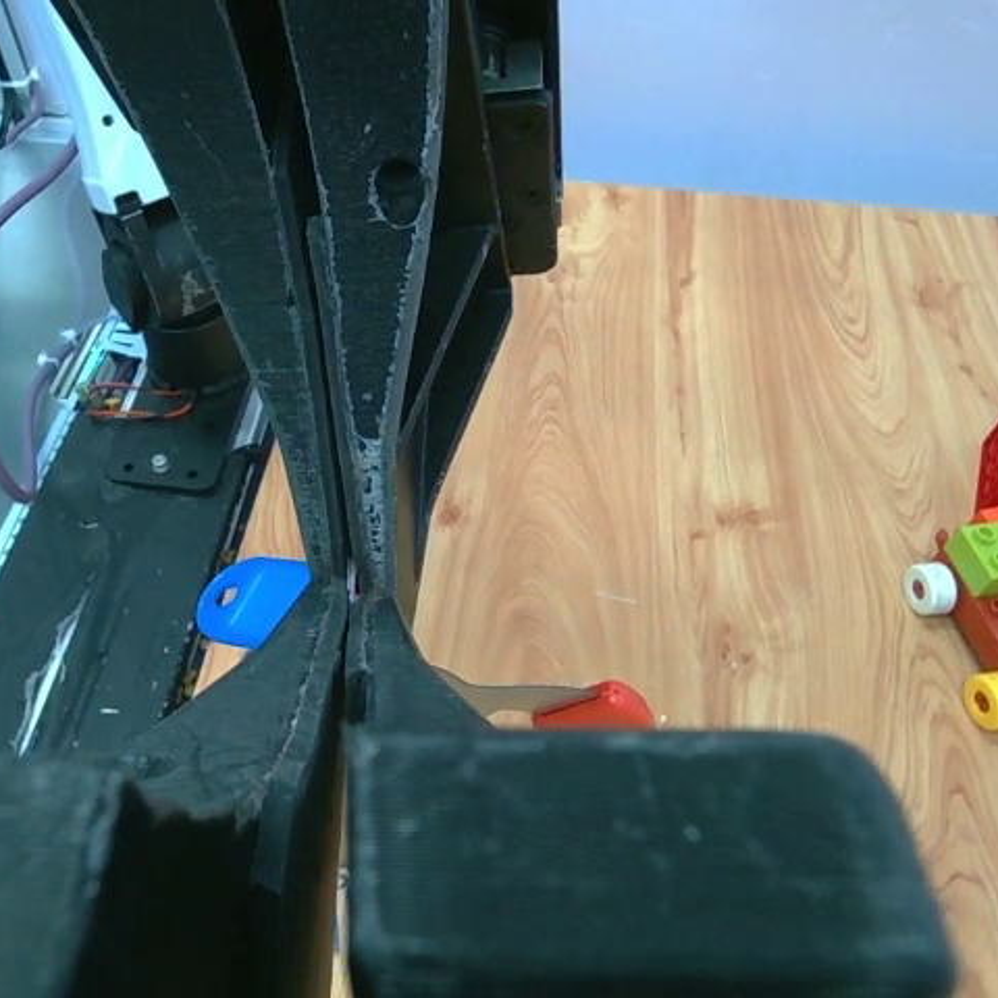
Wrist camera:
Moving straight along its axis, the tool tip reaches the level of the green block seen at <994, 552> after 0.181 m.
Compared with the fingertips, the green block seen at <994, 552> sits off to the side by 0.309 m right.
